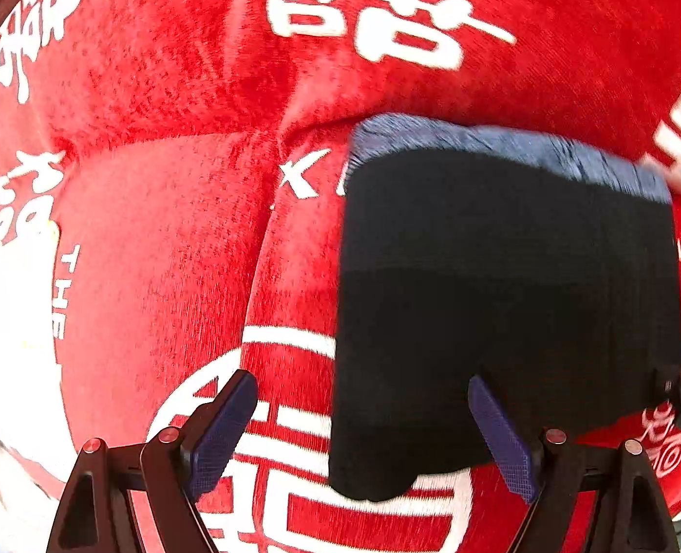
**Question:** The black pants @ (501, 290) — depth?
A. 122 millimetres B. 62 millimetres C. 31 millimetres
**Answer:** A

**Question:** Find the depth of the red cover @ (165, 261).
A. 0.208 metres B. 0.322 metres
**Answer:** A

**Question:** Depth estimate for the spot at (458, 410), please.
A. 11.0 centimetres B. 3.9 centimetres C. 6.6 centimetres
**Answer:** A

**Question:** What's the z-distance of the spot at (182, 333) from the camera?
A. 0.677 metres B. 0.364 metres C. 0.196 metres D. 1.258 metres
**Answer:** C

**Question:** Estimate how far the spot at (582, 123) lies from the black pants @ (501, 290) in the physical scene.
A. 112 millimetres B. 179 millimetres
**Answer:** B

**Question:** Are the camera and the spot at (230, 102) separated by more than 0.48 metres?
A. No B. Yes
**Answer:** A

